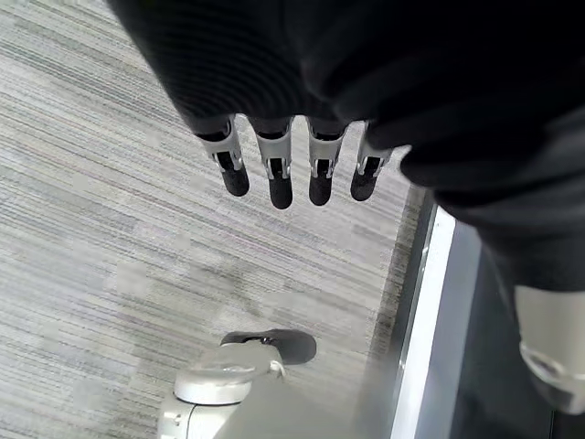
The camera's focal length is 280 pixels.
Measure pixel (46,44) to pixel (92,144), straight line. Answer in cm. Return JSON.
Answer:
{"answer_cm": 23.1}
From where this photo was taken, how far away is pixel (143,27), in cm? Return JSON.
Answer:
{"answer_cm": 6.2}
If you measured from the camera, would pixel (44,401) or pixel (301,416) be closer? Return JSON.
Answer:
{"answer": "pixel (301,416)"}
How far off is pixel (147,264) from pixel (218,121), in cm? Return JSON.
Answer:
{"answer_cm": 48.1}
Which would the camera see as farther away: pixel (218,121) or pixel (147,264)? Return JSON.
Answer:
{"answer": "pixel (147,264)"}
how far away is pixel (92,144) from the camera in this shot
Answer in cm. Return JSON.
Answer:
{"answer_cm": 52.2}
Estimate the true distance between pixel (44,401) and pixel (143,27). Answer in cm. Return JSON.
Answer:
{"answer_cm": 61.7}
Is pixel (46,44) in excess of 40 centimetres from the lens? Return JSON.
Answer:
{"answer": true}
